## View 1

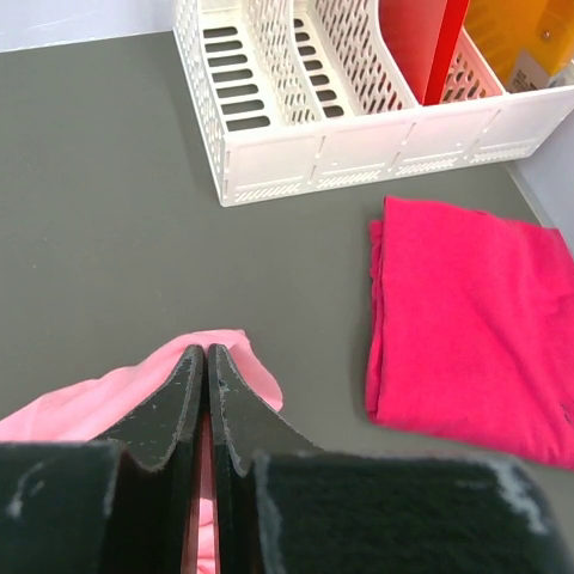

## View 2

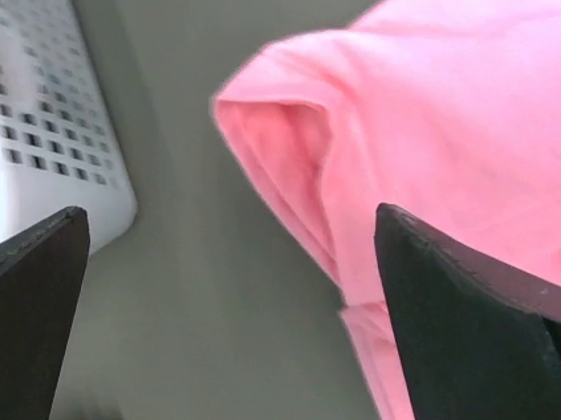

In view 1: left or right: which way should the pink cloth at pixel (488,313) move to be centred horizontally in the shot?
Left

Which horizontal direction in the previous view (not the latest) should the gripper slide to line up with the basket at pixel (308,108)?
Right

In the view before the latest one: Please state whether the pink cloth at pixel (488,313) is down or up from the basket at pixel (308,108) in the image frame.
Down

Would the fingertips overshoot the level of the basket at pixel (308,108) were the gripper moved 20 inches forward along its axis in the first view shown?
Yep

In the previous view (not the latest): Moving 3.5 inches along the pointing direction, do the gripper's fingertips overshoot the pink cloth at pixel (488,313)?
Nope

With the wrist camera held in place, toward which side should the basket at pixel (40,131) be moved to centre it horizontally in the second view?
Right

